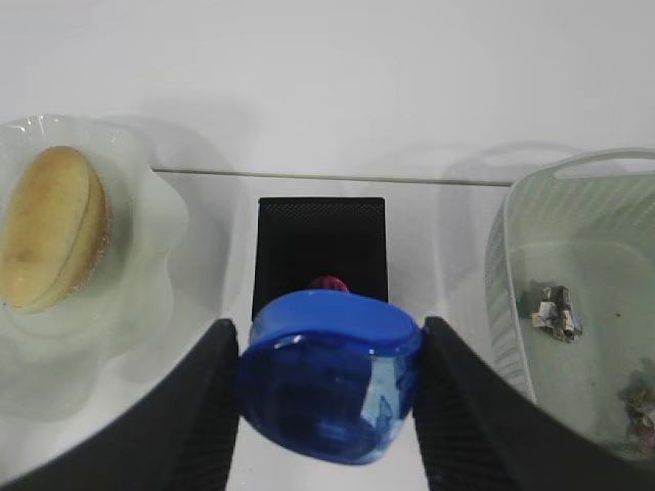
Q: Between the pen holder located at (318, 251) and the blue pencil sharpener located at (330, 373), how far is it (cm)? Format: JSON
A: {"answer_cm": 17.7}
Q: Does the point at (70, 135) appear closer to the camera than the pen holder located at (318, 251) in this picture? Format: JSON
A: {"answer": false}
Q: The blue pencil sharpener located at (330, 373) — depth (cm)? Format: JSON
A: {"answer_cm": 10.8}
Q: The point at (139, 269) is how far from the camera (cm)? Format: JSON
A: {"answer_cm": 38.4}
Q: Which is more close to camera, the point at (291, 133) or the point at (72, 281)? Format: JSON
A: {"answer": "point at (72, 281)"}
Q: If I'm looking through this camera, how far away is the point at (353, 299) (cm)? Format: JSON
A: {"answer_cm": 12.0}
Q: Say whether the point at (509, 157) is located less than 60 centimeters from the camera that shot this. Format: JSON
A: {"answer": true}
